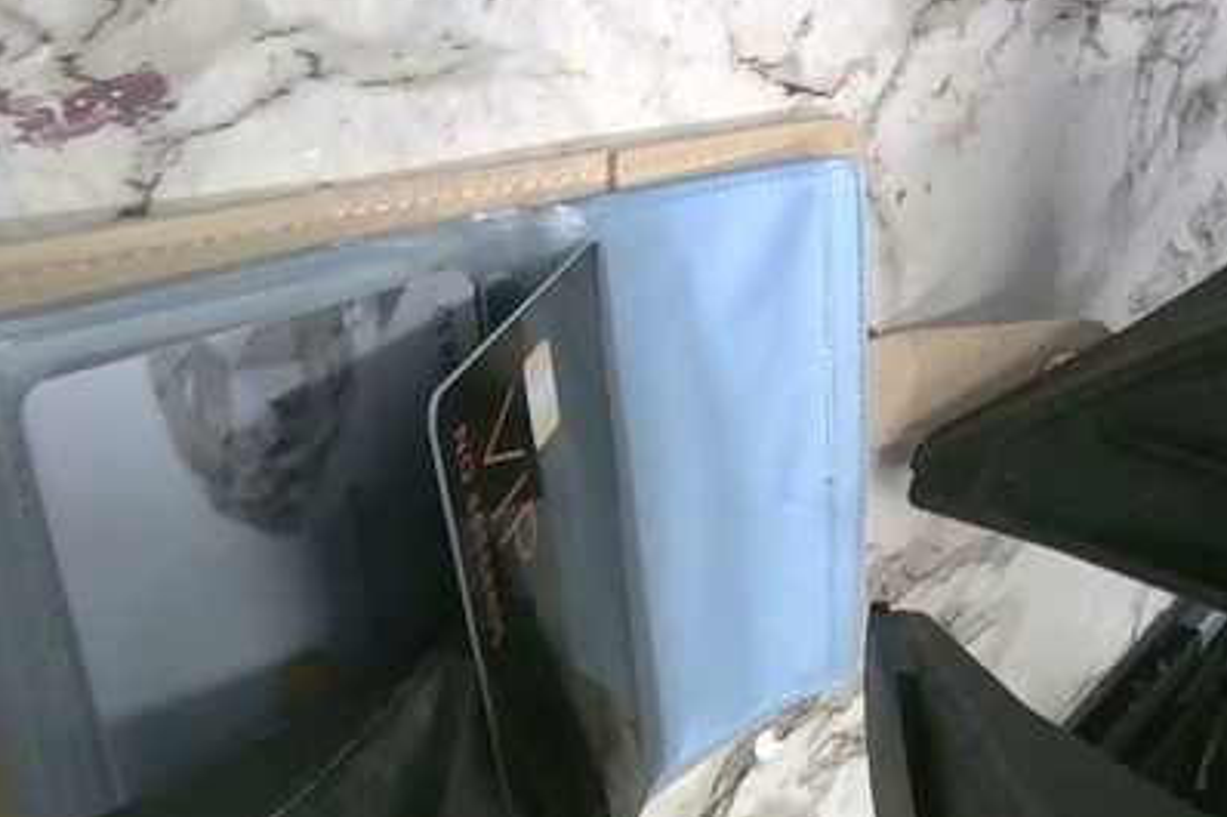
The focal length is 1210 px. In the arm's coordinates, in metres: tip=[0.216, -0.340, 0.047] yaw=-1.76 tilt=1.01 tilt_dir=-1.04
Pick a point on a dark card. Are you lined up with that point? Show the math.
Dark card: at (525, 436)
Where the gripper would land, going straight down: (595, 604)
Error right in the picture ≈ -0.013 m
Error up in the picture ≈ 0.026 m
Picture right, in the arm's axes = (cos(yaw), sin(yaw)) = (cos(-1.76), sin(-1.76)) = (-0.188, -0.982)
Picture up, in the arm's axes = (-sin(yaw), cos(yaw)) = (0.982, -0.188)
Move = error right × picture right + error up × picture up = -0.013 × (-0.188, -0.982) + 0.026 × (0.982, -0.188) = (0.028, 0.008) m
New position = tip + move = (0.216, -0.340) + (0.028, 0.008) = (0.244, -0.332) m
Length of the move = √(0.028² + 0.008²) = 0.029 m
Lined up (within 0.02 m)? 0.029 ≥ 0.02, so no
